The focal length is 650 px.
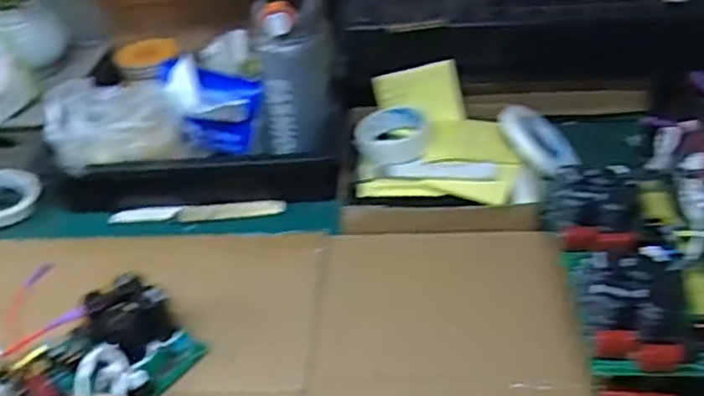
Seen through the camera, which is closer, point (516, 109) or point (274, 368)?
point (274, 368)

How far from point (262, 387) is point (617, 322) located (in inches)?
11.74

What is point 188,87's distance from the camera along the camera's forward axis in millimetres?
760

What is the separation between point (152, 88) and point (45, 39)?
25.5cm

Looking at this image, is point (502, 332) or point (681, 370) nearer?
point (681, 370)

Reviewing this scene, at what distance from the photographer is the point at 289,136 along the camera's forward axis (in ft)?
2.504

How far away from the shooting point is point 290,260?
2.280 feet

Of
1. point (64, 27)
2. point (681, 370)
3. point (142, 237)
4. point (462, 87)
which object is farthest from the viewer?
point (64, 27)

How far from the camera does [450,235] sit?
2.253 ft

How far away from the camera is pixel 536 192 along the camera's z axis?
0.735 metres

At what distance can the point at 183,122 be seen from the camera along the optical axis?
768mm

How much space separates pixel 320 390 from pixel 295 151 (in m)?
0.309

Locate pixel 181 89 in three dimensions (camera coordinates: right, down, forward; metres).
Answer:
(-0.201, -0.128, 0.766)

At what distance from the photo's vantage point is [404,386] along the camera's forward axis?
54.9 cm

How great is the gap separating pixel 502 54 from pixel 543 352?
0.413 metres

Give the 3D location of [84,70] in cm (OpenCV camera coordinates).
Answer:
(-39.4, -18.8, 95.5)

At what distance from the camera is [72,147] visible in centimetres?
72.8

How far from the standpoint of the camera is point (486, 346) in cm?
57.6

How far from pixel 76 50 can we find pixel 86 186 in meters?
0.252

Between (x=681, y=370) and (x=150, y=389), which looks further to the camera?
(x=150, y=389)

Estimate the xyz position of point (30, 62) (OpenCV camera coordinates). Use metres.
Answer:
(-0.425, -0.179, 0.857)

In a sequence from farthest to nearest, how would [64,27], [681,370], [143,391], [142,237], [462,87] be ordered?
1. [64,27]
2. [462,87]
3. [142,237]
4. [143,391]
5. [681,370]

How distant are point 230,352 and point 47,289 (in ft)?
0.680
